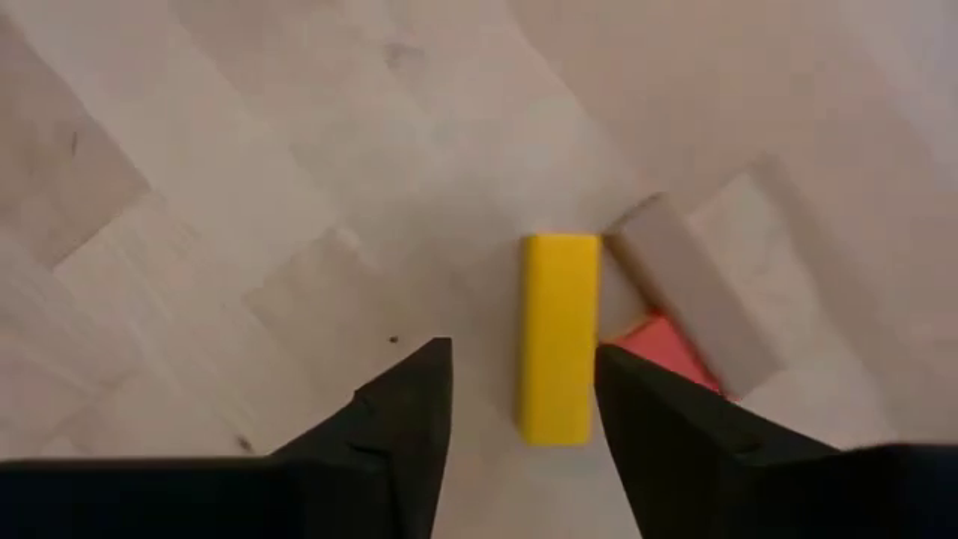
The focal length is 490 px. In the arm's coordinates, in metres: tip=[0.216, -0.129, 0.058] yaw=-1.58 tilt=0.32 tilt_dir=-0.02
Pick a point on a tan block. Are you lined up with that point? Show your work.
Tan block: pixel (692, 294)
Spot straight below the gripper: (510, 317)
Error right in the picture ≈ 0.061 m
Error up in the picture ≈ 0.010 m
Picture right, in the arm's axes = (cos(yaw), sin(yaw)) = (cos(-1.58), sin(-1.58)) = (-0.009, -1.000)
Picture up, in the arm's axes = (-sin(yaw), cos(yaw)) = (1.000, -0.009)
Move = error right × picture right + error up × picture up = 0.061 × (-0.009, -1.000) + 0.010 × (1.000, -0.009) = (0.009, -0.061) m
Target = tip + move = (0.216, -0.129) + (0.009, -0.061) = (0.225, -0.190) m
Length of the move = √(0.009² + (-0.061)²) = 0.062 m
Lined up (within 0.02 m)? 0.062 ≥ 0.02, so no
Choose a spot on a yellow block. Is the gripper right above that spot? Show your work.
Yellow block: pixel (559, 333)
Spot straight below the gripper: (510, 317)
Error right in the picture ≈ 0.016 m
Error up in the picture ≈ -0.004 m
Picture right, in the arm's axes = (cos(yaw), sin(yaw)) = (cos(-1.58), sin(-1.58)) = (-0.009, -1.000)
Picture up, in the arm's axes = (-sin(yaw), cos(yaw)) = (1.000, -0.009)
Move = error right × picture right + error up × picture up = 0.016 × (-0.009, -1.000) + (-0.004) × (1.000, -0.009) = (-0.004, -0.016) m
Target = tip + move = (0.216, -0.129) + (-0.004, -0.016) = (0.212, -0.145) m
Length of the move = √((-0.004)² + (-0.016)²) = 0.016 m
Lined up (within 0.02 m)? 0.016 < 0.02, so yes
